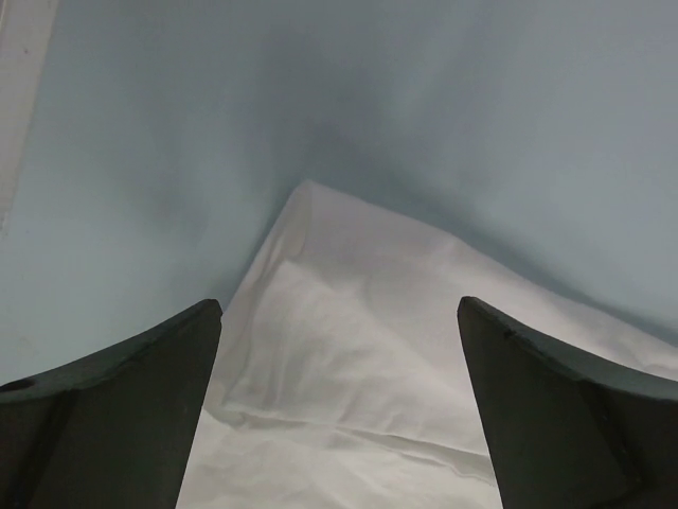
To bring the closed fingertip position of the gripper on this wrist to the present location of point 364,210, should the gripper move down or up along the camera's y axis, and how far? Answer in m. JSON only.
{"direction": "up", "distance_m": 0.037}

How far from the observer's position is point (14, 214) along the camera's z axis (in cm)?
15.8

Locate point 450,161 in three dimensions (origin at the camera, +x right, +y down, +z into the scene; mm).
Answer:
(43, -38, 165)

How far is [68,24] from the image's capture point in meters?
0.129

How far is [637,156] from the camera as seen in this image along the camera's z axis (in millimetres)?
174

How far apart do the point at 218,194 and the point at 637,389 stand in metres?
0.143

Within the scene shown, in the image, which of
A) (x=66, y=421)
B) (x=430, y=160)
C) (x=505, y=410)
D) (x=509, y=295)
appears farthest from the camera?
(x=509, y=295)

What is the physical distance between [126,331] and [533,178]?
0.633 ft

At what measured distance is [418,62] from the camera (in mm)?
146

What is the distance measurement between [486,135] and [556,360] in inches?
4.03

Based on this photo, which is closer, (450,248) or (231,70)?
(231,70)

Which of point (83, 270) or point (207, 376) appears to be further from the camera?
point (83, 270)

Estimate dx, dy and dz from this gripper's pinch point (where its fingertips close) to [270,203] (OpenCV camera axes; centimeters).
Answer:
(-2.7, -4.0, 1.6)

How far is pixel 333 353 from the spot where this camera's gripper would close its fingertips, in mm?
61

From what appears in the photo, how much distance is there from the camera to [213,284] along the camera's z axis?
181 millimetres

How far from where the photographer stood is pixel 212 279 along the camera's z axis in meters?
0.180

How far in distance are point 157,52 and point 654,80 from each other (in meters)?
0.183

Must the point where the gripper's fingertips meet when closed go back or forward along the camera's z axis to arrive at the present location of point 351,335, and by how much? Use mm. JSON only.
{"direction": "forward", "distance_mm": 49}

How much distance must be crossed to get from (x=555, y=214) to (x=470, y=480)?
7.39 inches

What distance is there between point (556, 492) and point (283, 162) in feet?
0.429

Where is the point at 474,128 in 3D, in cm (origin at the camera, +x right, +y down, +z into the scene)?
(5.1, -5.0, 16.0)

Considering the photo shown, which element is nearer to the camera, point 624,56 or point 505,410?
point 505,410

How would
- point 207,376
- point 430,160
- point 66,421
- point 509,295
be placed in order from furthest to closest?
point 509,295
point 430,160
point 207,376
point 66,421

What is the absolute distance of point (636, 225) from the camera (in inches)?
7.59

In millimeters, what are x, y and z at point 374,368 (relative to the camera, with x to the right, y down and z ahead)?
(16, 55, 208)

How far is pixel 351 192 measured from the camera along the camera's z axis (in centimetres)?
16.7

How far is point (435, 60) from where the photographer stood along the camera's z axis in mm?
146
